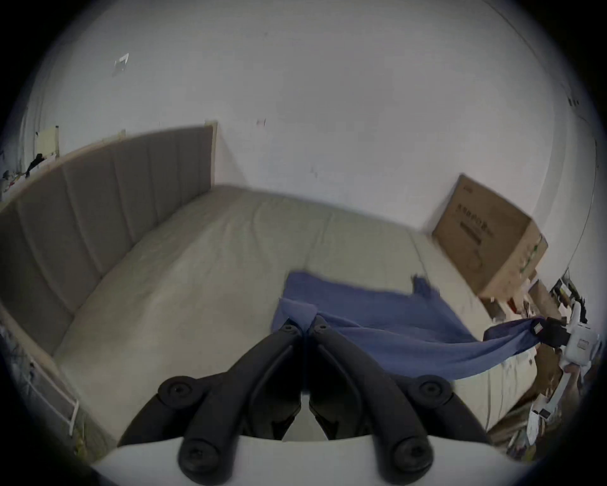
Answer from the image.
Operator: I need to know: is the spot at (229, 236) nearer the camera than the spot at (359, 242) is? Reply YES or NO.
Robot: YES
